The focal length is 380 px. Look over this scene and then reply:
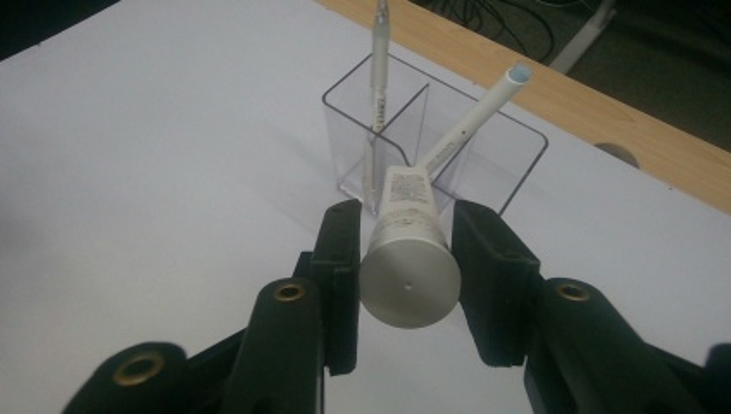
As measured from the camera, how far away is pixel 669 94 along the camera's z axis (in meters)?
1.357

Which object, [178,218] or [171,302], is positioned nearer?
[171,302]

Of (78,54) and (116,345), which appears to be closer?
(116,345)

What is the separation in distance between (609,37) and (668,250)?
1.607 metres

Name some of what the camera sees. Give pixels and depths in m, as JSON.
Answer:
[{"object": "small white tube", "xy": [407, 247], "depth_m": 0.085}]

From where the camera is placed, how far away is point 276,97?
14.67 inches

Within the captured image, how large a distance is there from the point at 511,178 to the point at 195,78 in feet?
1.074

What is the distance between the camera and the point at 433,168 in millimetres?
250

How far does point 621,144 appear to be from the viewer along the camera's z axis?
37.2cm

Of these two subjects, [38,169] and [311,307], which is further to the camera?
[38,169]

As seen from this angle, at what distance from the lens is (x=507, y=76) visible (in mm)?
206

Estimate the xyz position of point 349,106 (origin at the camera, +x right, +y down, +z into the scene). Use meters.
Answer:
(-0.011, -0.068, 0.254)

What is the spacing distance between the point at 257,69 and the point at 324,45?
79 mm

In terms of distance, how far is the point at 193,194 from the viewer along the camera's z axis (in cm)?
31.6

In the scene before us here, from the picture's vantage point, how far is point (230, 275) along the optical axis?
11.05 inches

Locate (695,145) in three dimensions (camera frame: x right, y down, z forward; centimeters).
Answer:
(32.9, -6.1, 37.0)

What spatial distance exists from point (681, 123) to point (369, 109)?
59.45 inches

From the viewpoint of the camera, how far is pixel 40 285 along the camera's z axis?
27.5 centimetres
